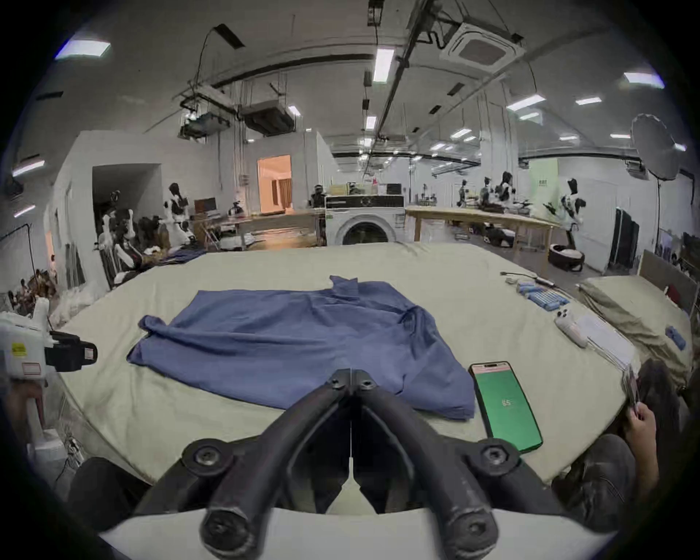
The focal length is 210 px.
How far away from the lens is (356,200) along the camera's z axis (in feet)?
4.59

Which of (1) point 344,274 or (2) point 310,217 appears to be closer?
(1) point 344,274

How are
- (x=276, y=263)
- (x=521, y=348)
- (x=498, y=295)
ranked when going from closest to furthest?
(x=521, y=348) < (x=498, y=295) < (x=276, y=263)

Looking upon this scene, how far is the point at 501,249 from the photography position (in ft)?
10.99

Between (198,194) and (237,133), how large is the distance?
2132mm

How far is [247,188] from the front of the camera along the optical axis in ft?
18.28

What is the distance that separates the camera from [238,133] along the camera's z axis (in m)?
4.50

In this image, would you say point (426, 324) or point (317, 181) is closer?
point (426, 324)

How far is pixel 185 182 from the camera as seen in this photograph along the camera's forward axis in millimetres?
3754

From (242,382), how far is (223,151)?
6.75 m

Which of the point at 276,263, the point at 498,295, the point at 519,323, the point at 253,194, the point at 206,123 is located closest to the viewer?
the point at 519,323

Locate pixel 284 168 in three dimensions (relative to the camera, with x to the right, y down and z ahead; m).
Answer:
(-2.020, -3.440, 5.568)

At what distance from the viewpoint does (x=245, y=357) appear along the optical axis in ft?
1.02

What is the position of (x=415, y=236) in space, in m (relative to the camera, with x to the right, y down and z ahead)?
(0.507, -0.341, 1.546)

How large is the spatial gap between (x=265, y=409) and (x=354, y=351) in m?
0.17

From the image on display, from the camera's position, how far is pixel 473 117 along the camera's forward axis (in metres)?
4.54

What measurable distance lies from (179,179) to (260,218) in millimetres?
4430

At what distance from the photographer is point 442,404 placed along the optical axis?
0.21m

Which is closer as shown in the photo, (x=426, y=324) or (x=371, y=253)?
(x=426, y=324)

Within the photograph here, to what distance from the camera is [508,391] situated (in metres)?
0.21

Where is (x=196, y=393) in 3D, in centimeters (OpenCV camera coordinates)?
(-23.6, 17.3, 22.9)

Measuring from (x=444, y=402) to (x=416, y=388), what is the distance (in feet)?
0.14

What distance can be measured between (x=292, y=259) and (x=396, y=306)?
0.57 metres
